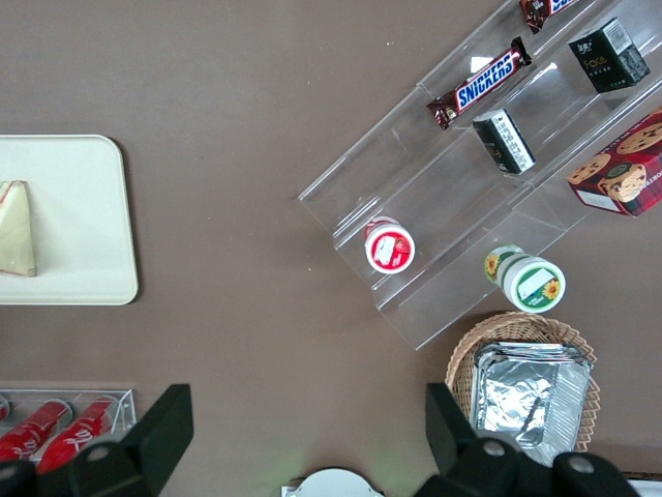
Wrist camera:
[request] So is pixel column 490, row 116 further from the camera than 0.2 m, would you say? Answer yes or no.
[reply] yes
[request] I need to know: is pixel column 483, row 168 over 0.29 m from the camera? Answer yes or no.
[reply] yes
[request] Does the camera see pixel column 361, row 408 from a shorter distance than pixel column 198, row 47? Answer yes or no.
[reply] no
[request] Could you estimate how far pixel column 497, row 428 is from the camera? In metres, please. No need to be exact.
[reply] The camera sees pixel column 497, row 428 at a depth of 0.61 m.
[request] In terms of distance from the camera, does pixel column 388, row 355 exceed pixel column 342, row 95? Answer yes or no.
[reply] yes
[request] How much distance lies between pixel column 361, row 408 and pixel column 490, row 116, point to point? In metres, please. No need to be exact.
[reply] The actual distance between pixel column 361, row 408 and pixel column 490, row 116 is close to 0.48 m.
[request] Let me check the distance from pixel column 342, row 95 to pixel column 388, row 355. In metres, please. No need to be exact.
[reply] Between pixel column 342, row 95 and pixel column 388, row 355, the distance is 0.39 m.
